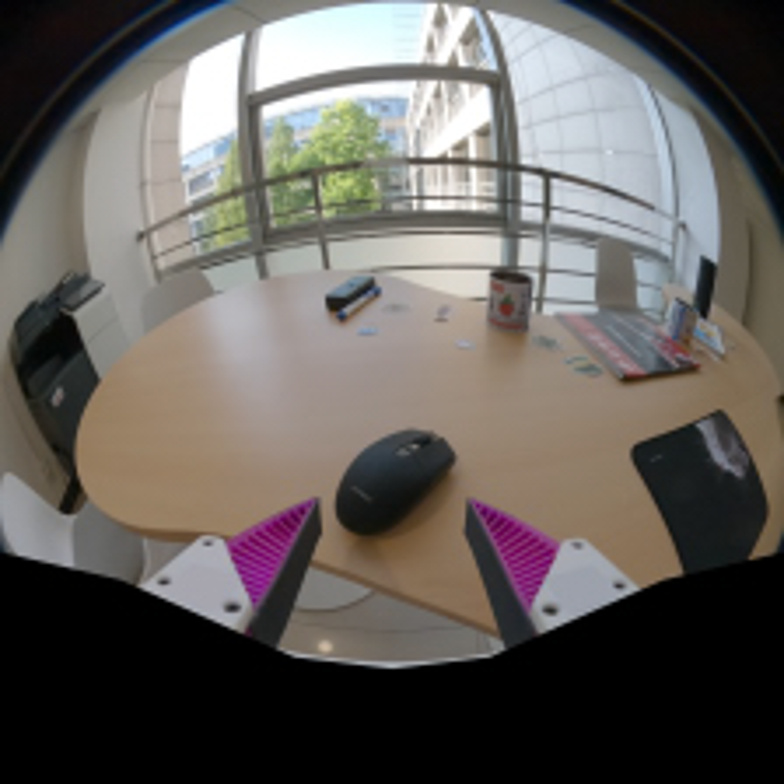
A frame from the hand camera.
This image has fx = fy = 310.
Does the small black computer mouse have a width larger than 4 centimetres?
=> yes
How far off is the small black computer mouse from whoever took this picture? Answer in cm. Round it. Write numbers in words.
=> twenty-one centimetres
